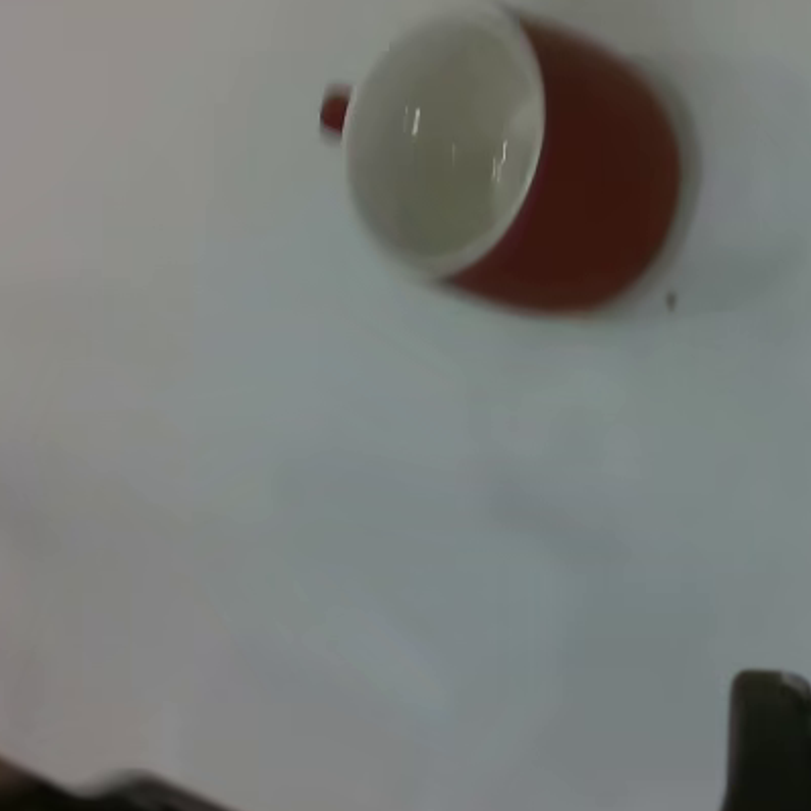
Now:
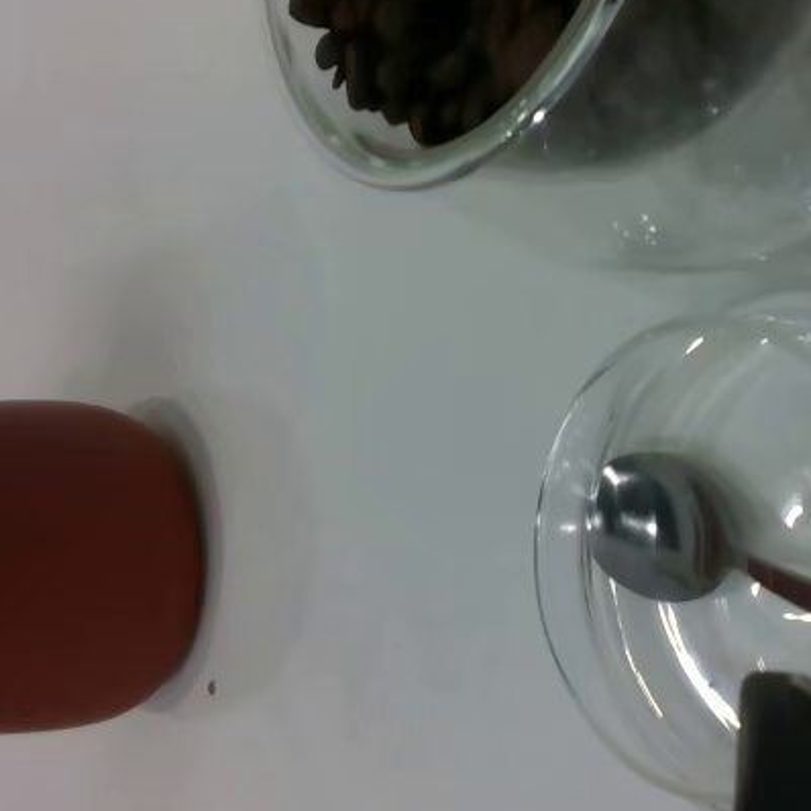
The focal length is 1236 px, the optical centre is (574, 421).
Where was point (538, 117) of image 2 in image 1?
out of view
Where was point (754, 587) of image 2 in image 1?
out of view
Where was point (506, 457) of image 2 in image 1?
out of view
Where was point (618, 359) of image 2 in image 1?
out of view
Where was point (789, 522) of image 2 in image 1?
out of view
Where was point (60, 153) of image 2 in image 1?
out of view
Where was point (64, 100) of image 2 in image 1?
out of view
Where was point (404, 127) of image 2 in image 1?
out of view
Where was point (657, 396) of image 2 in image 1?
out of view
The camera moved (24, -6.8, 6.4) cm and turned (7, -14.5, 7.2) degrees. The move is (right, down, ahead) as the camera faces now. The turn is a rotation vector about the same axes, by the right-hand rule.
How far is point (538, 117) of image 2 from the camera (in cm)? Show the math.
Match in image 1: out of view, so can't triangulate
Estimated depth ≈ 13.7 cm
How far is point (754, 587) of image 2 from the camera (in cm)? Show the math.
Match in image 1: out of view, so can't triangulate
Estimated depth ≈ 20.5 cm
